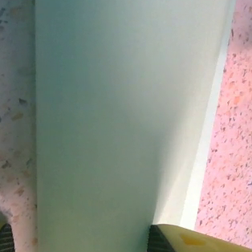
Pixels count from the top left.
1. Which lies at the greater depth: the spot at pixel (115, 93) or the spot at pixel (246, 220)?
A. the spot at pixel (246, 220)
B. the spot at pixel (115, 93)
A
2. Do you think the spot at pixel (204, 213) or the paper at (131, 75) is closer to the camera?
A. the spot at pixel (204, 213)
B. the paper at (131, 75)
B
3. What depth does the camera see the spot at pixel (124, 72) at?
A. 84mm
B. 60mm
A
4. How far away from the viewer does the spot at pixel (100, 222) sit?
A. 45mm
B. 97mm
B
5. What's the distance between the paper at (131, 75) and the spot at pixel (204, 213)?
A. 104mm
B. 167mm
A
6. Guess how far the spot at pixel (238, 214) is from the lens.
A. 191mm
B. 116mm
A
7. distance camera the spot at pixel (18, 221)
A. 90mm
B. 42mm
C. 195mm
A
